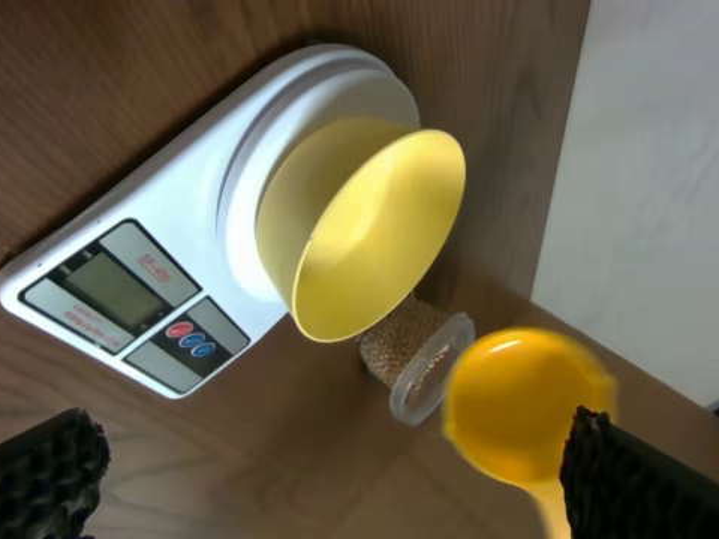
Question: depth from camera for the beans at (394, 342)
No need to be exact.
Answer: 46 cm

Question: Which is farther away in this picture, the spot at (610, 105) or the empty bowl at (375, 232)?
Answer: the spot at (610, 105)

Question: How much distance separates the camera from the scale at (128, 300)? No need to be exact.
Answer: 23 cm

Question: What's the camera's distance to the spot at (249, 107)? No need to be exact.
Answer: 21 cm

Question: The beans at (394, 342) from the empty bowl at (375, 232), distance? No need to be exact.
Answer: 20 cm

Question: How far does the spot at (307, 387) sit from the scale at (128, 300)? No need to be exact.
Answer: 28 cm

